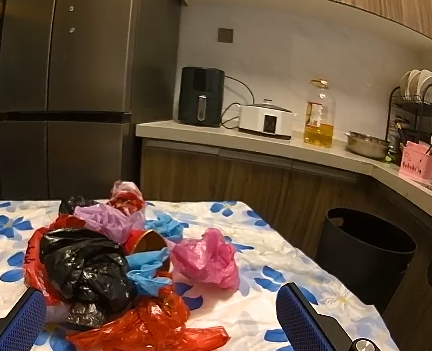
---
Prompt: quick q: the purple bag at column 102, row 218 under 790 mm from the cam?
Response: Yes

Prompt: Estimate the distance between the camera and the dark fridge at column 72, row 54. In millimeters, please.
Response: 946 mm

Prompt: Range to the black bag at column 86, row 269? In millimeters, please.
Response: 243 mm

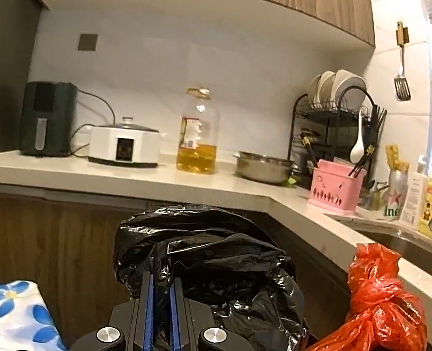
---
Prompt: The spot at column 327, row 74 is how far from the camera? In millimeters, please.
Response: 1119 mm

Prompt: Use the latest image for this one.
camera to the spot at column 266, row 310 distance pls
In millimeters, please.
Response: 120 mm

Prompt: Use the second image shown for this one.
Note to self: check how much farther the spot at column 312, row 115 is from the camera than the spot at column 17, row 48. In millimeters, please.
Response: 408 mm

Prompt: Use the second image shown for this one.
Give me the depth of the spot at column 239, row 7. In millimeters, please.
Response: 1069 mm

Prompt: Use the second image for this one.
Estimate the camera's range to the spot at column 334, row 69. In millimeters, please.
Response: 1440 mm

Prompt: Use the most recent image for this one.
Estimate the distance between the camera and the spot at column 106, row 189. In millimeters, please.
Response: 710 mm

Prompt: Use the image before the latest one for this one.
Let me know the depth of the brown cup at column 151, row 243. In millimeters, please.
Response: 345 mm

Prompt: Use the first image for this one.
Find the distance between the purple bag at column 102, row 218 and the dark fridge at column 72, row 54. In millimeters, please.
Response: 904 mm

